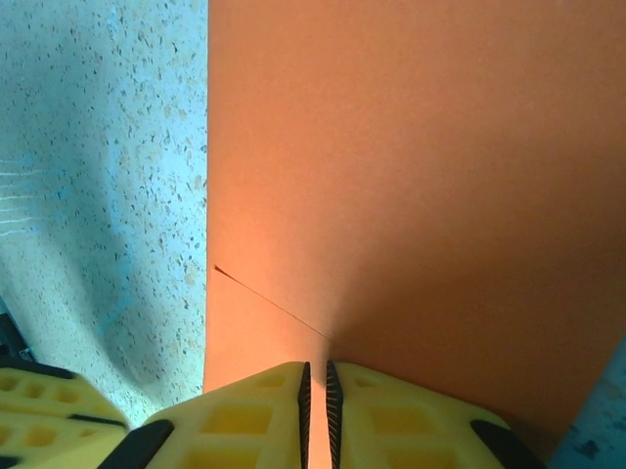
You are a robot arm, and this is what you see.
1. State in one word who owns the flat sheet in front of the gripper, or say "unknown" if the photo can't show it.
Unknown
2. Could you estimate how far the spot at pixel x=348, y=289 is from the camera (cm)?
The camera is 8.5 centimeters from the spot at pixel x=348, y=289.
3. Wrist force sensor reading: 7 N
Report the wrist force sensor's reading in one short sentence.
The wrist force sensor reads 7 N.
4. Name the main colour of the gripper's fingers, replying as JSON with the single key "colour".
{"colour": "yellow"}
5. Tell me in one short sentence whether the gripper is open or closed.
The gripper is nearly closed, with only a narrow gap between its fingertips.
